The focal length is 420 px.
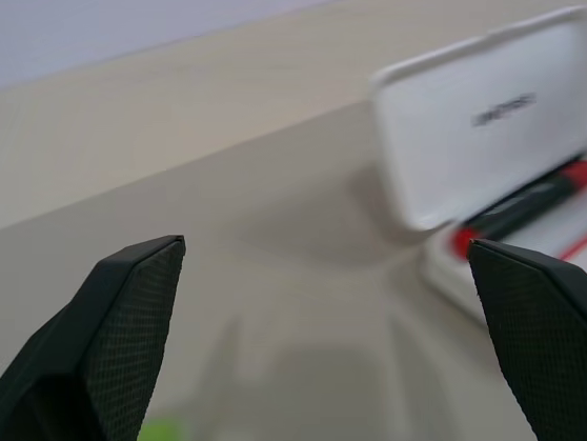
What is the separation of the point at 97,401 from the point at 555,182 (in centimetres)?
25.2

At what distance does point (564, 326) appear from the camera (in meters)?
0.067

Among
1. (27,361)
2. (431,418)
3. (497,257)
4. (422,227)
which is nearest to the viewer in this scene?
(27,361)

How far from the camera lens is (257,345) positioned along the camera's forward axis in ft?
0.609

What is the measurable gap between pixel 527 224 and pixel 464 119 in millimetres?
67

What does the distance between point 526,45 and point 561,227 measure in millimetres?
104

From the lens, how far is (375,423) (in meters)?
0.153

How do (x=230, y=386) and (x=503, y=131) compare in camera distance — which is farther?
(x=503, y=131)

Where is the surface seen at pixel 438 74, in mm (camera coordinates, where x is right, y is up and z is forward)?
(73, 74, 207)

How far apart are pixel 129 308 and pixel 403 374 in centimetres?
12.9

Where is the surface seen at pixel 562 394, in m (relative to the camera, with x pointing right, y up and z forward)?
(0.044, -0.029, 0.067)

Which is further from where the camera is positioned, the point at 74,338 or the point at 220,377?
the point at 220,377

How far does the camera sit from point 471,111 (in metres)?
0.220

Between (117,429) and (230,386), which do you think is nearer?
(117,429)

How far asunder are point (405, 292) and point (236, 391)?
0.090m

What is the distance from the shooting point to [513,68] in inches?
9.04

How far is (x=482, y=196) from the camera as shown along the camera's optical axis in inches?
9.09

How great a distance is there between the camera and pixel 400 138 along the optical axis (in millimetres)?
202

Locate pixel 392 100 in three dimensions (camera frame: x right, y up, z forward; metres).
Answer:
(0.047, 0.057, 0.198)

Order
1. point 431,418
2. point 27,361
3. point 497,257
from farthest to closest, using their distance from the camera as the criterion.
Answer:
point 431,418 > point 497,257 > point 27,361

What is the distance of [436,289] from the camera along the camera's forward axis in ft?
0.655

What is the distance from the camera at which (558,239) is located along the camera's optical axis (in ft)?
0.703

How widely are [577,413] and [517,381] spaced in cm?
1.7
